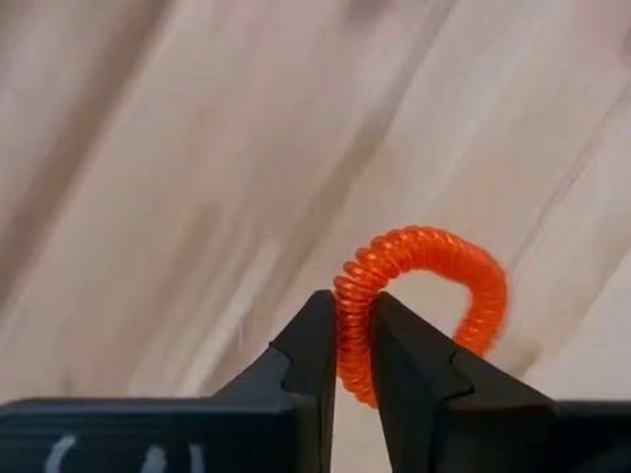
1. For this image, determine the depth of the orange spring keychain located at (421, 284). No need to be exact.
~19 cm
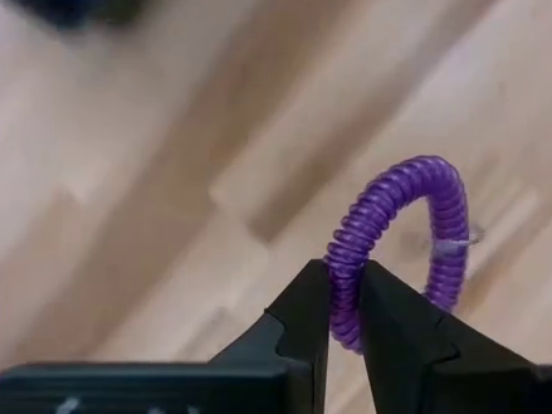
2. For this image, determine the depth of point (460, 301). No need to be exact.
~21 cm
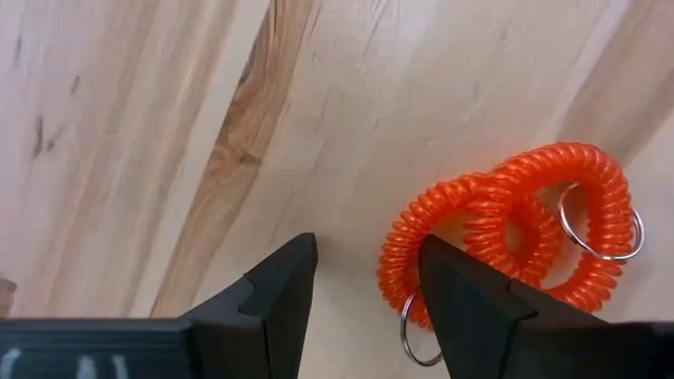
3. For this image, determine the depth of the orange spring keychain located at (516, 232). No need to be exact.
~9 cm
